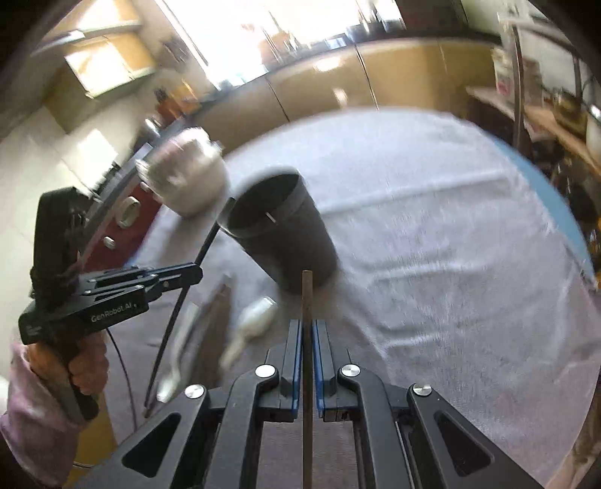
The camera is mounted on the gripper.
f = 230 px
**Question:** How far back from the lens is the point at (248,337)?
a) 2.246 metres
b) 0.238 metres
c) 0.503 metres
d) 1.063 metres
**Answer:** b

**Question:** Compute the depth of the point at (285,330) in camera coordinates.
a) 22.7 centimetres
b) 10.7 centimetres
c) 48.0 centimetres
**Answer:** a

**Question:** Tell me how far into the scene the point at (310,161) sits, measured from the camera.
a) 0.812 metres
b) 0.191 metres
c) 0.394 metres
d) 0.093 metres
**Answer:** c

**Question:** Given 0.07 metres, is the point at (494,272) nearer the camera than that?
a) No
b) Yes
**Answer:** a

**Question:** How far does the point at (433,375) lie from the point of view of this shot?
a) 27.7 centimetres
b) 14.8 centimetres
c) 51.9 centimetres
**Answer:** b

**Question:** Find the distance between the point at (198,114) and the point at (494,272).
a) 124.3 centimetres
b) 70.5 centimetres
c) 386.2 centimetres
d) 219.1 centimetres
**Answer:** a

